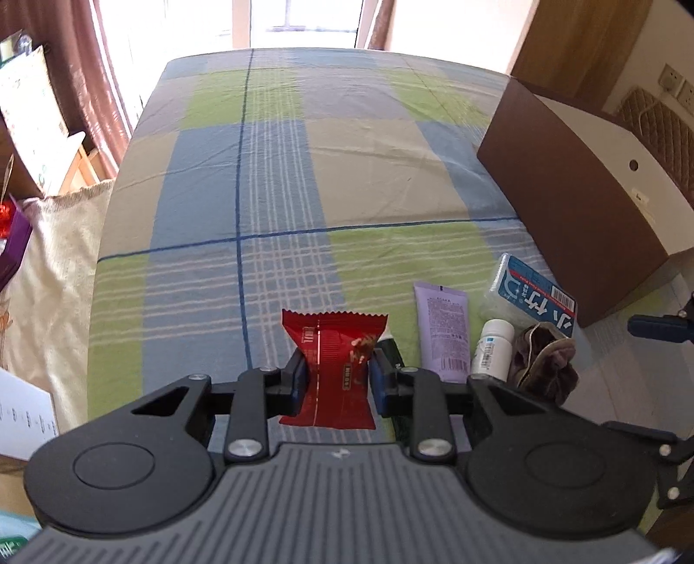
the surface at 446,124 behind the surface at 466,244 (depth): 4.6 in
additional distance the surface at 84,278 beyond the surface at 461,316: 10.2 in
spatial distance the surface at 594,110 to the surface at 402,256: 15.4 in
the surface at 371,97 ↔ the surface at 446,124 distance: 4.4 in
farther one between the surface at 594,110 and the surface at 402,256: the surface at 594,110
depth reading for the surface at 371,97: 15.9 in
